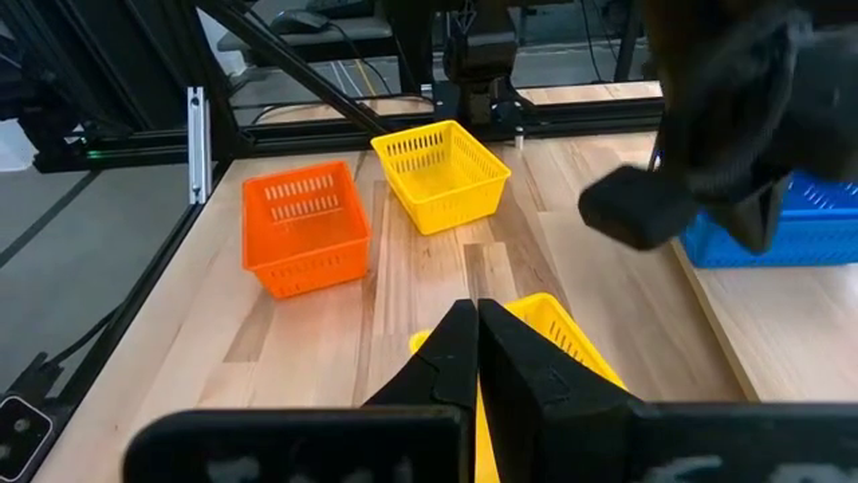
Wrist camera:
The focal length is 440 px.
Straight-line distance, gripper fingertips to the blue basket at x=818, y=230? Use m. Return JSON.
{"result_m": 0.361}
